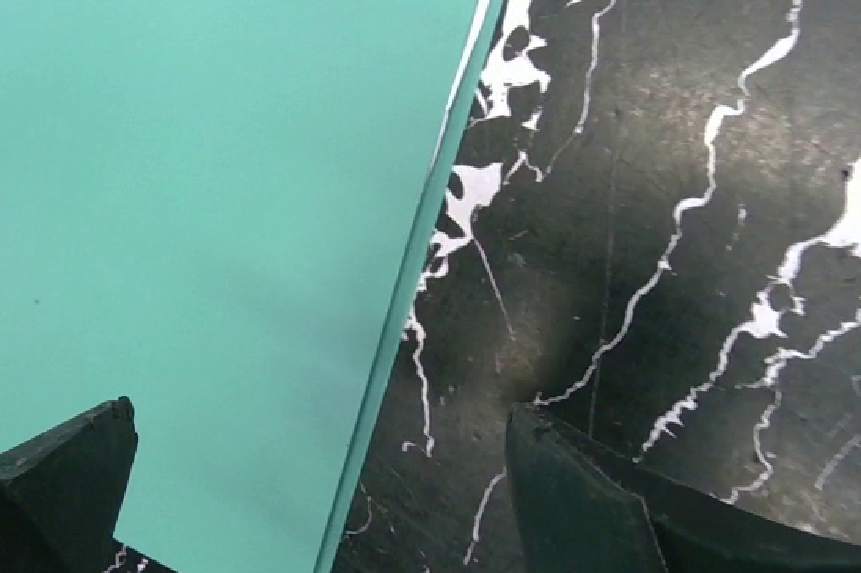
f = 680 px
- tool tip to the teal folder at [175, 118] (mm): 146
